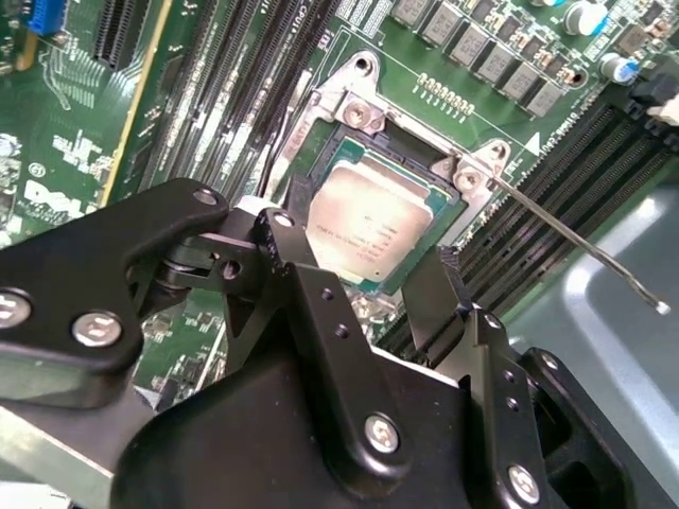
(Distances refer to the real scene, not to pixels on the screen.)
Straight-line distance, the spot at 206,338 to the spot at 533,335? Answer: 14.8 cm.
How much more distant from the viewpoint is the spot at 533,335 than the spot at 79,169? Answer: 3.4 cm.
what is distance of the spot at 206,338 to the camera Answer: 19.8 cm.
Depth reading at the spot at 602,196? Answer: 15.5 cm.
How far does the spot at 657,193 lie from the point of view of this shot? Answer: 15.9 cm.
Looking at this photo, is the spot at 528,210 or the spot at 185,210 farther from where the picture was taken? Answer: The spot at 528,210.
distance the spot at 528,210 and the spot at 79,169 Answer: 16.7 cm.
